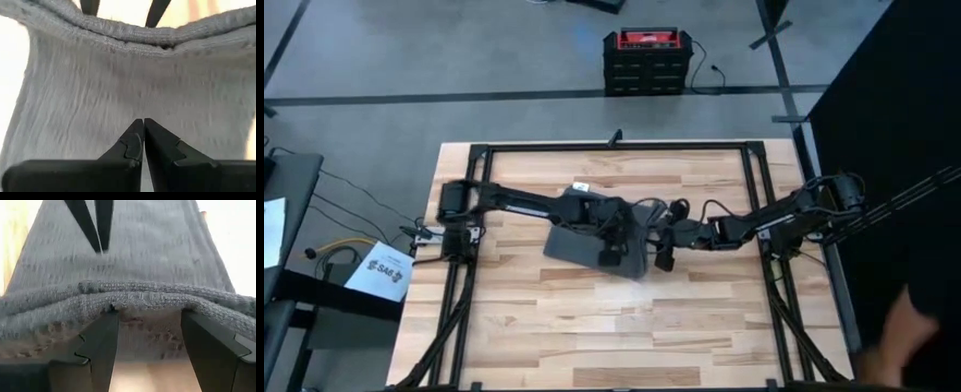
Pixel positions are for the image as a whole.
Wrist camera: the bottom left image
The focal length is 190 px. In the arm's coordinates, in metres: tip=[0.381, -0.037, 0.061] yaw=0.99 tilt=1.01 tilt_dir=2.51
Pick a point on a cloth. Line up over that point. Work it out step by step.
Cloth: at (140, 306)
Going straight down, the gripper lands at: (153, 318)
Error right in the picture ≈ -0.007 m
Error up in the picture ≈ 0.005 m
Picture right, in the arm's axes = (cos(yaw), sin(yaw)) = (cos(0.99), sin(0.99)) = (0.549, 0.836)
Picture up, in the arm's axes = (-sin(yaw), cos(yaw)) = (-0.836, 0.549)
Move = error right × picture right + error up × picture up = -0.007 × (0.549, 0.836) + 0.005 × (-0.836, 0.549) = (-0.008, -0.003) m
Target = tip + move = (0.381, -0.037) + (-0.008, -0.003) = (0.373, -0.040) m
Length of the move = √((-0.008)² + (-0.003)²) = 0.009 m
Lined up already (within 0.02 m)? 0.009 < 0.02, so yes
